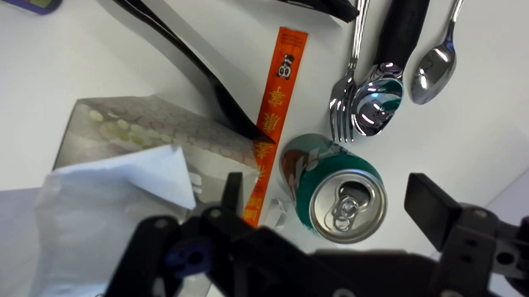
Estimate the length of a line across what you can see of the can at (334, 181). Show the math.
Actual size ~ 6.1 cm
Endpoints: (308, 227), (351, 153)
Apparent size = sqrt((351 - 308)**2 + (227 - 153)**2) = 86 px
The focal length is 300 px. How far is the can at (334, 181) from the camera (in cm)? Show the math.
Distance from the camera = focal length * actual size / apparent size = 300 * 6.1 / 86 = 21.3 cm
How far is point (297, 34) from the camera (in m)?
0.300
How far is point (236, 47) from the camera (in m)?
0.300
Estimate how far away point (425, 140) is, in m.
0.338
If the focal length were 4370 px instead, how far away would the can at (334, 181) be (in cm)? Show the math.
Distance from the camera = focal length * actual size / apparent size = 4370 * 6.1 / 86 = 310.0 cm
